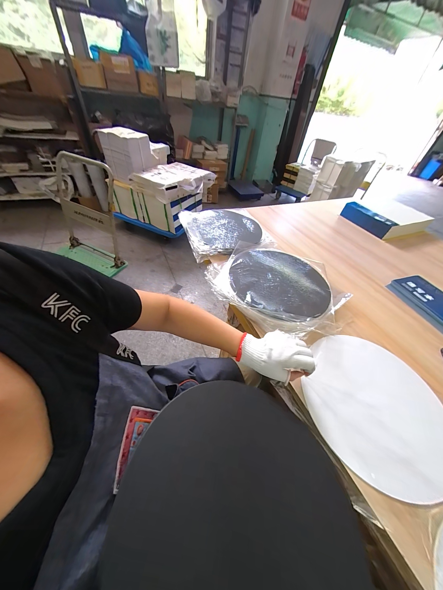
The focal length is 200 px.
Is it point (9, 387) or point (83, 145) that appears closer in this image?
point (9, 387)

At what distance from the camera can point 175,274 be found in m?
1.792

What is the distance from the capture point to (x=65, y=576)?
0.156m

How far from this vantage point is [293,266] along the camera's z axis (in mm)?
641

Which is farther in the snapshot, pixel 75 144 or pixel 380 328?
pixel 75 144

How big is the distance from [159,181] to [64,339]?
1789 millimetres

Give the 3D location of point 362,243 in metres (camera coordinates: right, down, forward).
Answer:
(0.620, -0.228, 0.865)

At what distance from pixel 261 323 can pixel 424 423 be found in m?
0.373

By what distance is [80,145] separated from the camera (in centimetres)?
200.4

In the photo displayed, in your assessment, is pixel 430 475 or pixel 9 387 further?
pixel 430 475

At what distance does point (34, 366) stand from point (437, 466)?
0.622 metres

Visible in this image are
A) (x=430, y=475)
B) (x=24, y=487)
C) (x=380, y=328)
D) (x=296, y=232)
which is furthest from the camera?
(x=296, y=232)

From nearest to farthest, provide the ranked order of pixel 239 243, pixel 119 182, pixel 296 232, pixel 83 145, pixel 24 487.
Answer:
1. pixel 24 487
2. pixel 239 243
3. pixel 296 232
4. pixel 119 182
5. pixel 83 145

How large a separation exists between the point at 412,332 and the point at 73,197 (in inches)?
116.37

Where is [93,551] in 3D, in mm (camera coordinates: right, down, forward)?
(-112, 225, 172)

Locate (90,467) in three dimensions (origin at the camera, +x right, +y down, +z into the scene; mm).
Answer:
(-127, 167, 189)

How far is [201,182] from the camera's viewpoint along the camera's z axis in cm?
176.3

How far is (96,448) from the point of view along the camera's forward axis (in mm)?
198

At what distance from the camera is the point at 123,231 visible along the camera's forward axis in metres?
2.077

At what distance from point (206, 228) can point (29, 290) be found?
2.122 feet

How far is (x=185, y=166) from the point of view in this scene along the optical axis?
6.047ft

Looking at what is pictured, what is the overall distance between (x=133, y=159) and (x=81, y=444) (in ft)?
6.586

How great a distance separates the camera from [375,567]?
1.342ft
